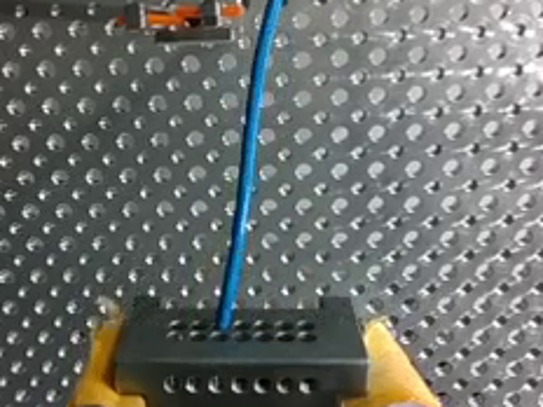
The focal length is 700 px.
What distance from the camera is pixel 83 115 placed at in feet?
1.286

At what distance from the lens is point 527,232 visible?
40.3cm

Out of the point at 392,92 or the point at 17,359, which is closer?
the point at 392,92

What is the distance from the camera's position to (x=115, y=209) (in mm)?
404

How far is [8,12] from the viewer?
0.381 m

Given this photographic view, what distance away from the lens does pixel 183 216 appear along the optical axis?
404 mm

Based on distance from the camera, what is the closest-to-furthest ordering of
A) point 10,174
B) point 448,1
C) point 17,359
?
1. point 448,1
2. point 10,174
3. point 17,359

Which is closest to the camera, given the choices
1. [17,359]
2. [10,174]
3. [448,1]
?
[448,1]

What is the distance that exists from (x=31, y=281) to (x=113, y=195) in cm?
7.5

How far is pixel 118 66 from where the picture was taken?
38.8 centimetres

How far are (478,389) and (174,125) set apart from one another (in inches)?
9.34

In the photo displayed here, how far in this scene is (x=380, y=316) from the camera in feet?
1.359

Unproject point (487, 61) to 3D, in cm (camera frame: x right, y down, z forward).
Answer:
(11.2, -7.3, 38.1)

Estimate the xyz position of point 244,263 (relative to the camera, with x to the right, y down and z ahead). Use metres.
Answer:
(-0.016, 0.035, 0.409)

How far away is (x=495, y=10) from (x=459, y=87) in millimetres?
41

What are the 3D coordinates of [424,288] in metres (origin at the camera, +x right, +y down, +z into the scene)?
(0.089, 0.050, 0.412)

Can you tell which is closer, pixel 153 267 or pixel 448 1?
pixel 448 1

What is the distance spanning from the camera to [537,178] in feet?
1.293

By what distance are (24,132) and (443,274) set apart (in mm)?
252

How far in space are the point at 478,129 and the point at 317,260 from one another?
0.113 metres

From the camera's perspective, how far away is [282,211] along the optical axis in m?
0.401

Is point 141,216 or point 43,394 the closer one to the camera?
point 141,216

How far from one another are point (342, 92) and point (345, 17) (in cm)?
3.8
